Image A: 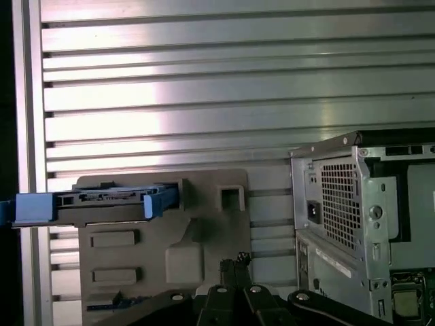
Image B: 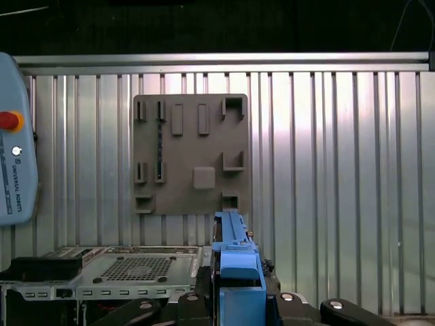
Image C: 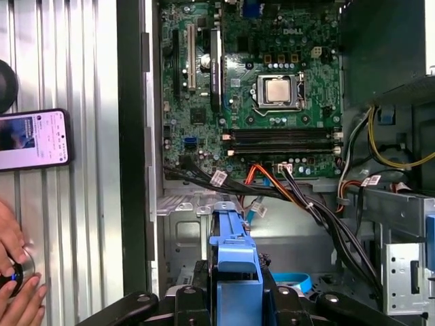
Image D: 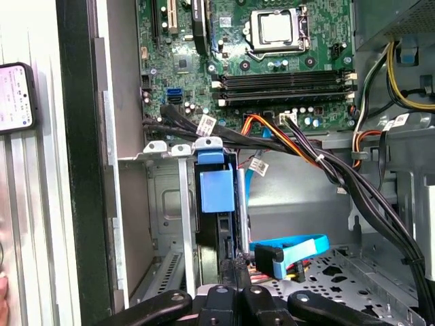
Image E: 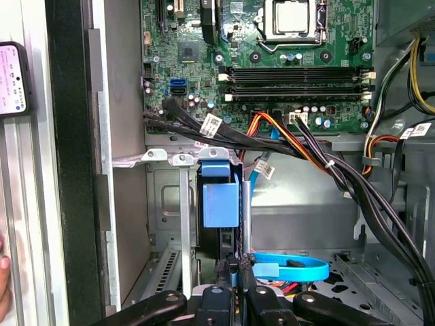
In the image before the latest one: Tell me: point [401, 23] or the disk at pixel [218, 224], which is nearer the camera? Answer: disk at pixel [218, 224]
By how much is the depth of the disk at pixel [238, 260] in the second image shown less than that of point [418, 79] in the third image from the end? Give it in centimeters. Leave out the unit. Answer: 11
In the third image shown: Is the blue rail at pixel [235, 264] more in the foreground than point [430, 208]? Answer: Yes
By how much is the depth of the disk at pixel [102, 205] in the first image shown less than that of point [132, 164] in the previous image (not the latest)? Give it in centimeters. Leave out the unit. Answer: 7
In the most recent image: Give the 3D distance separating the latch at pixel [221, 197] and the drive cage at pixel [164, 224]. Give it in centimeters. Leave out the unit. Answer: 18
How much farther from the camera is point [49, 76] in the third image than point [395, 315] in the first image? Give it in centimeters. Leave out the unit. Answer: 5
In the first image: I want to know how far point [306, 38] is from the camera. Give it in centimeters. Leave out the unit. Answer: 36
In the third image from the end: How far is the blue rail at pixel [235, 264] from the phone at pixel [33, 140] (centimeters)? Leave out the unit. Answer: 37
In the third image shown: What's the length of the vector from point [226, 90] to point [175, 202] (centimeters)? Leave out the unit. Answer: 17
